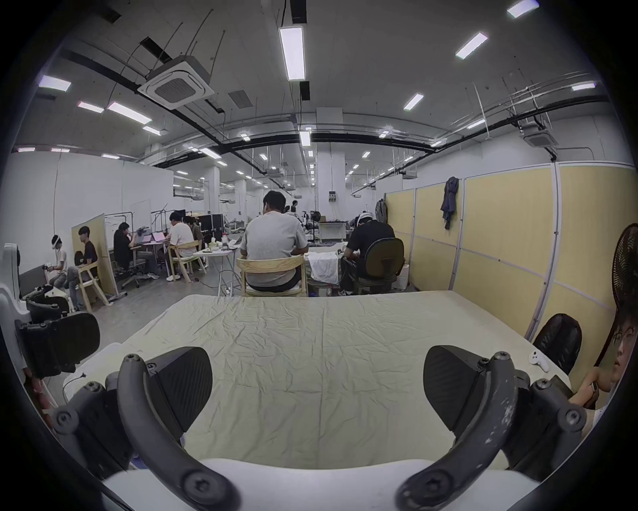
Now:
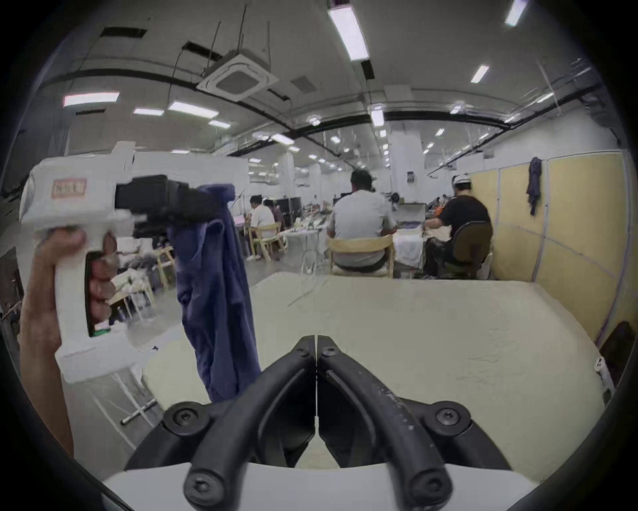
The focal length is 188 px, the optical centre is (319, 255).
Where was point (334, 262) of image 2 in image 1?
[247, 282]
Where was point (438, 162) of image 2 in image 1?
[362, 182]
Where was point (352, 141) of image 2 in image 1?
[279, 159]
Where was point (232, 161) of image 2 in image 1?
[157, 172]
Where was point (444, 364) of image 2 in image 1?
[351, 379]
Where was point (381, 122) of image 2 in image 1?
[308, 143]
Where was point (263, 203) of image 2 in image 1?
[183, 220]
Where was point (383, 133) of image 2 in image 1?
[310, 153]
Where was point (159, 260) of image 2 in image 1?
[80, 279]
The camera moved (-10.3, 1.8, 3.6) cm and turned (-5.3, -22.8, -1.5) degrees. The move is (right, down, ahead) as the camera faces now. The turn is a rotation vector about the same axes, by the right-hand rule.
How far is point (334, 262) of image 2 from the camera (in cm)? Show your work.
Same point in image 1: (247, 282)
Lens distortion: small
With the camera's turn undone = (247, 282) rotated by (5.3, 22.8, 1.5) degrees = (325, 262)
Disparity in x = 325 − 334 = -9 px, too small to triangulate
Depth ≈ 153.8 cm
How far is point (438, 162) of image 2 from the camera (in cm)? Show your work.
Same point in image 1: (362, 182)
Lens distortion: too large to triangulate
Depth ≈ 532.3 cm
